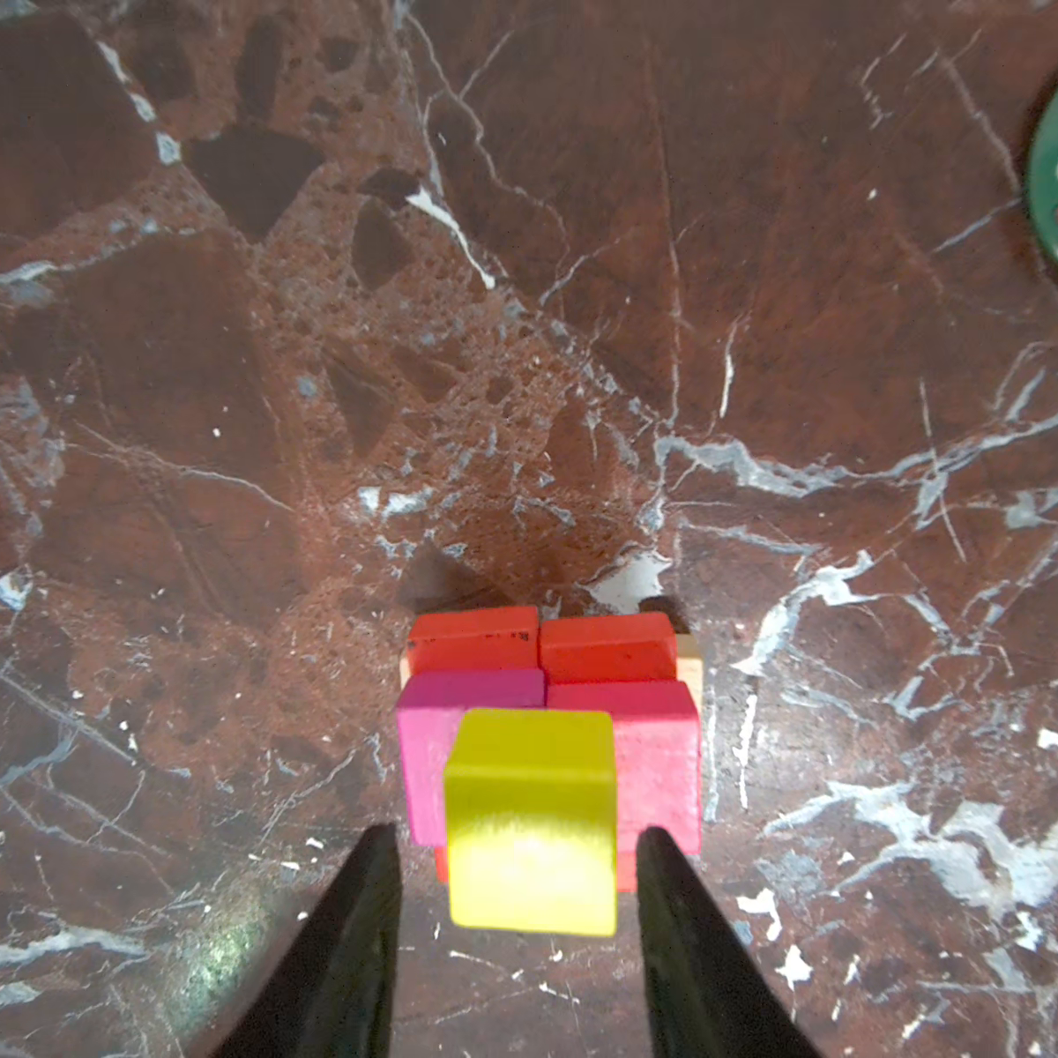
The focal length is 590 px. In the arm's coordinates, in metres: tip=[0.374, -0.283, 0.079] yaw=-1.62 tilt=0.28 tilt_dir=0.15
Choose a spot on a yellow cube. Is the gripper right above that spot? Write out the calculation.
Yellow cube: at (532, 815)
Spot straight below the gripper: (521, 843)
Gap right in the image ≈ 0.002 m
Gap up in the image ≈ 0.005 m
Image right, in the arm's axes = (cos(yaw), sin(yaw)) = (cos(-1.62), sin(-1.62)) = (-0.049, -0.999)
Image up, in the arm's axes = (-sin(yaw), cos(yaw)) = (0.999, -0.049)
Move = gap right × image right + gap up × image up = 0.002 × (-0.049, -0.999) + 0.005 × (0.999, -0.049) = (0.005, -0.002) m
Target = tip + move = (0.374, -0.283) + (0.005, -0.002) = (0.379, -0.285) m
Length of the move = √(0.005² + (-0.002)²) = 0.005 m
Lined up (within 0.02 m)? 0.005 < 0.02, so yes
